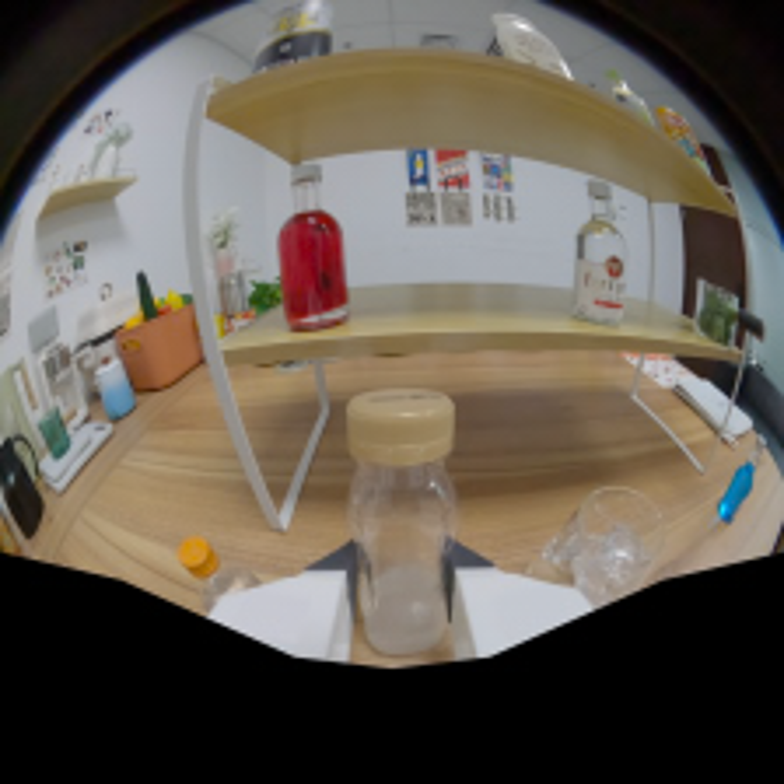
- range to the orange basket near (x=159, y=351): 476 millimeters.
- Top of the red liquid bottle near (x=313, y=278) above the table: 250 millimeters.
